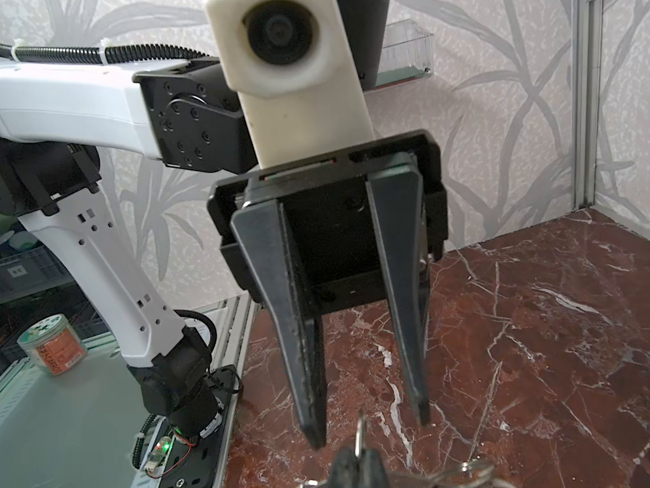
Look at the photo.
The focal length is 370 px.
Tell me the distance between the camera and the point at <72, 67>. [centimeters] Roughly is fine. Return JSON.
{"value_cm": 29}
Tell me the distance between the camera and the point at <280, 443>. [centimeters] Roughly is fine. Return JSON.
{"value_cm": 49}
Tell me the distance between the camera and the point at <517, 163>. [centimeters] Roughly is fine. Return JSON.
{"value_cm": 75}
Tell me the distance between the camera and the point at <498, 94>. [centimeters] Roughly is fine. Return JSON.
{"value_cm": 69}
Tell me the distance between the camera and the point at <457, 261>. [centimeters] Roughly is fine. Return JSON.
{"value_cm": 70}
Tell me the distance between the camera and the point at <405, 212>. [centimeters] Roughly is fine. Return JSON.
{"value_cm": 13}
